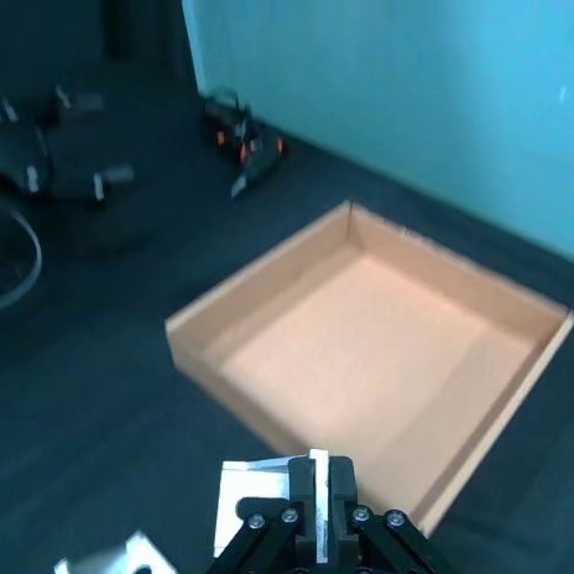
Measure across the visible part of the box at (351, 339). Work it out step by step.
True span ≈ 20.1 cm
Opposite edges: (238, 273), (503, 428)
Apparent span = √((503 − 238)² + (428 − 273)²) = 307 px
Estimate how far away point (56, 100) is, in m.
0.369
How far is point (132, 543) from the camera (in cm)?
25.5
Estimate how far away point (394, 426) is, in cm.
31.4
